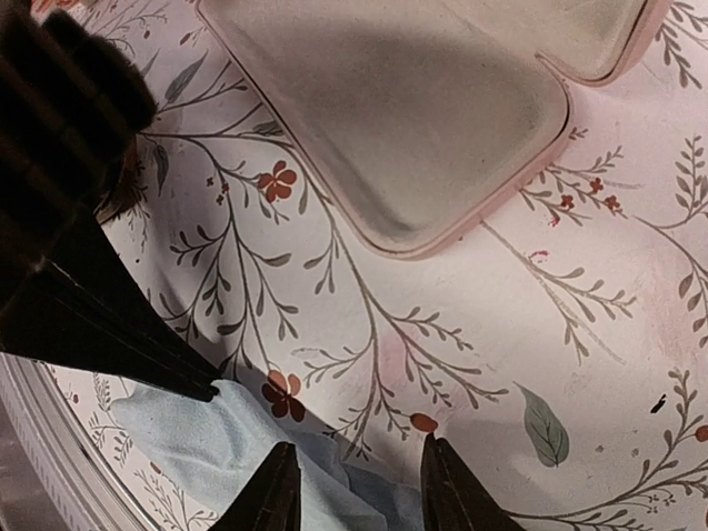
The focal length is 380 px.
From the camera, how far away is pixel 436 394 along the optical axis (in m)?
0.102

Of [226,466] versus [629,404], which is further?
[226,466]

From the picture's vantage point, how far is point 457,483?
0.069 metres

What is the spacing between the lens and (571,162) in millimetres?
91

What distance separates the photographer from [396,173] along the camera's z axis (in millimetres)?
108

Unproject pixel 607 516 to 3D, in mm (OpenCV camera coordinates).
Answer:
(74, 74, 77)

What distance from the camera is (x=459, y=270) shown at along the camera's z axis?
0.336 feet

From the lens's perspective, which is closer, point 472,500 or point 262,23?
point 472,500

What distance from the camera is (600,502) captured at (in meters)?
0.079

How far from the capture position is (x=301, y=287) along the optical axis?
122 mm

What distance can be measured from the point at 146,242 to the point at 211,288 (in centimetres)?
5.0

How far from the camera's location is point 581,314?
0.088 metres

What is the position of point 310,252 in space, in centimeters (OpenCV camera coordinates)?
(-1.4, -0.4, 12.1)

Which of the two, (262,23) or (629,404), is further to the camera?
(262,23)

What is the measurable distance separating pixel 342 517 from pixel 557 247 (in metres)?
0.104

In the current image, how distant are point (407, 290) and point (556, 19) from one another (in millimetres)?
86

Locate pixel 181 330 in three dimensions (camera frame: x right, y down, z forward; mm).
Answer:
(-71, 27, 144)

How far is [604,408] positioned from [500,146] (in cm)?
7.8

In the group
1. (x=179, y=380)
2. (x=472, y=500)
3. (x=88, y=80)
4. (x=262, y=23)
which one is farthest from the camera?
(x=262, y=23)

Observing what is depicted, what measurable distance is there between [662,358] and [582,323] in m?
0.027

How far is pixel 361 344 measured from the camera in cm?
11.2

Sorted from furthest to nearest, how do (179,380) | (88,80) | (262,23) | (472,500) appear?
(262,23)
(179,380)
(472,500)
(88,80)

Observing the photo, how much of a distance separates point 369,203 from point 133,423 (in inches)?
5.19
